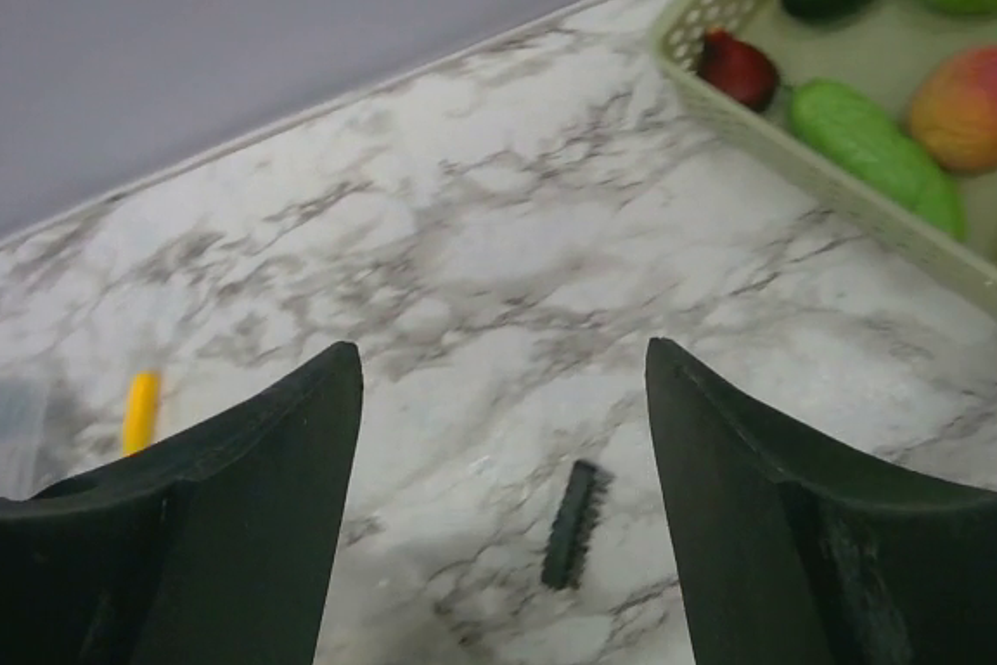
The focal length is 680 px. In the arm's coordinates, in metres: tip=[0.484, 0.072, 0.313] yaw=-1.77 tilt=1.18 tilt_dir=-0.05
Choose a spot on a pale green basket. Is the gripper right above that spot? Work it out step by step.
Pale green basket: at (888, 47)
Going straight down, the gripper lands at: (680, 425)
Gap right in the picture ≈ 0.145 m
Gap up in the picture ≈ 0.224 m
Picture right, in the arm's axes = (cos(yaw), sin(yaw)) = (cos(-1.77), sin(-1.77)) = (-0.198, -0.980)
Picture up, in the arm's axes = (-sin(yaw), cos(yaw)) = (0.980, -0.198)
Move = gap right × picture right + gap up × picture up = 0.145 × (-0.198, -0.980) + 0.224 × (0.980, -0.198) = (0.191, -0.186) m
New position = tip + move = (0.484, 0.072) + (0.191, -0.186) = (0.675, -0.114) m
Length of the move = √(0.191² + (-0.186)²) = 0.267 m
Lined up (within 0.02 m)? 0.267 ≥ 0.02, so no
